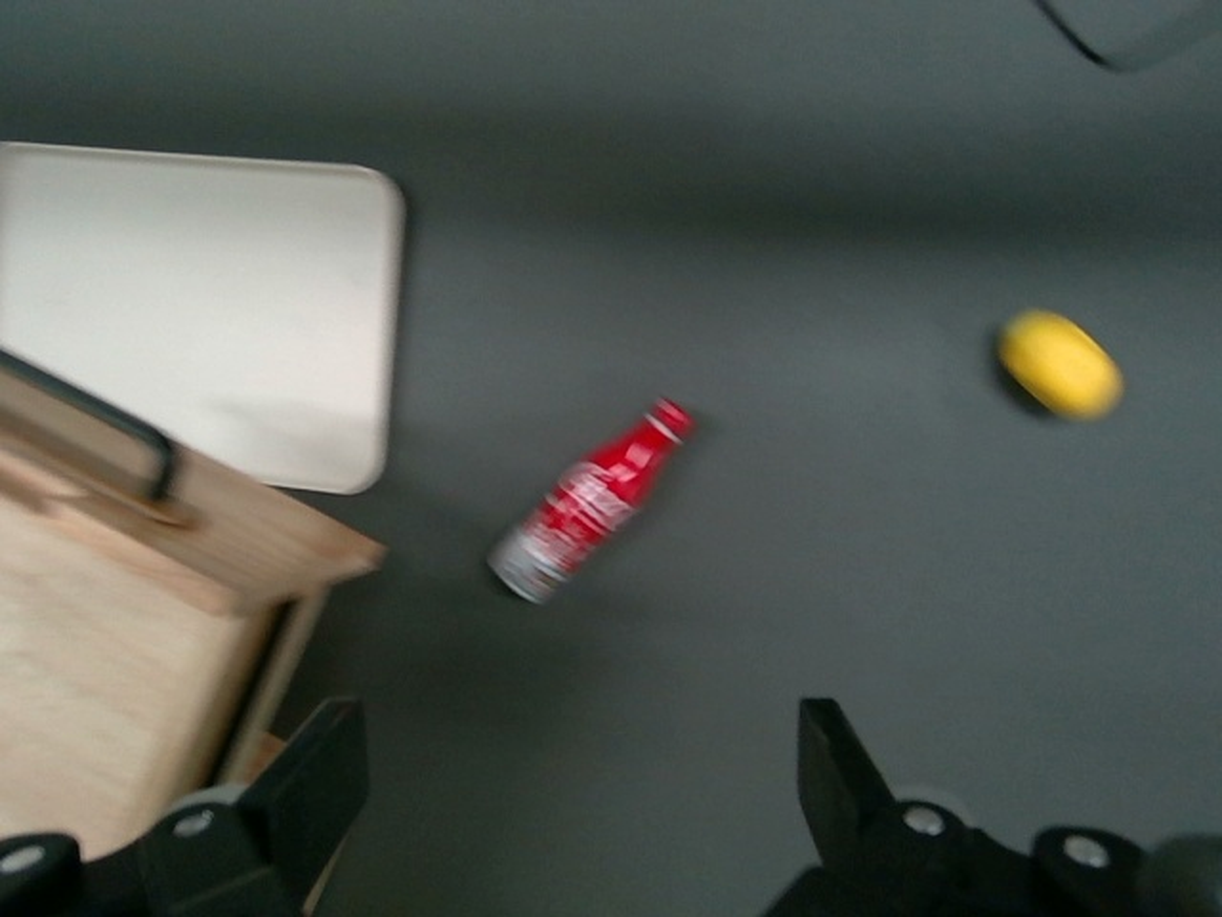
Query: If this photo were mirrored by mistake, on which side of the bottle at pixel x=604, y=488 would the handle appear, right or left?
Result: right
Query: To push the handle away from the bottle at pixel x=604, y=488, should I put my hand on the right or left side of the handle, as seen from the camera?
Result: right
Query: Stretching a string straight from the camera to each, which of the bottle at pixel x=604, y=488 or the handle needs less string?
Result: the handle
